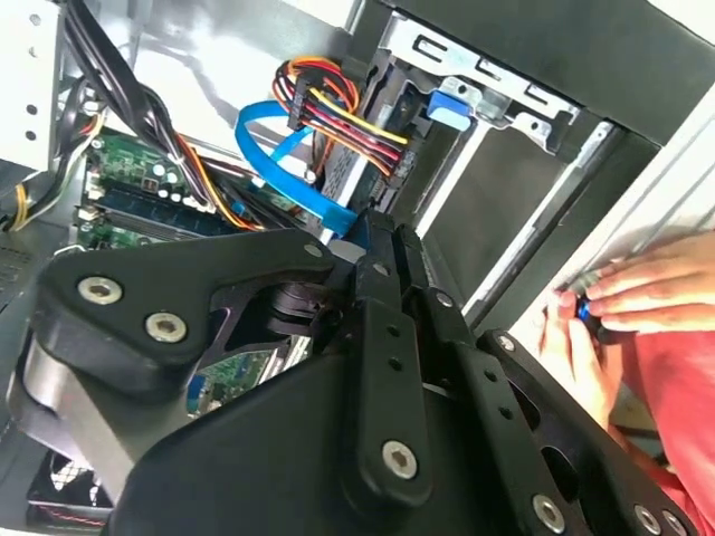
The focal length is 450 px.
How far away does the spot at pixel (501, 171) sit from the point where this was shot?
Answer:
About 26.2 cm
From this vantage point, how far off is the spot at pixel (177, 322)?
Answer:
About 7.1 cm
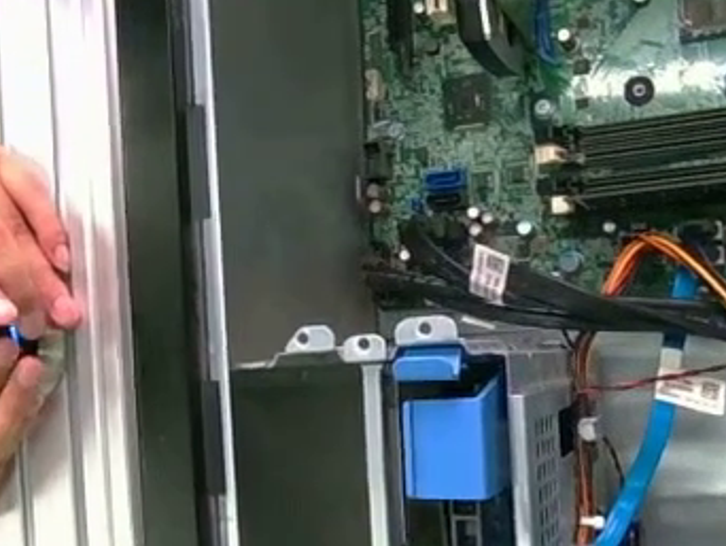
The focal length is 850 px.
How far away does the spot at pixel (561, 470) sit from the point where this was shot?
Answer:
About 26.5 cm
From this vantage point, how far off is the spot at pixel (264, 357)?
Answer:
About 26.2 cm
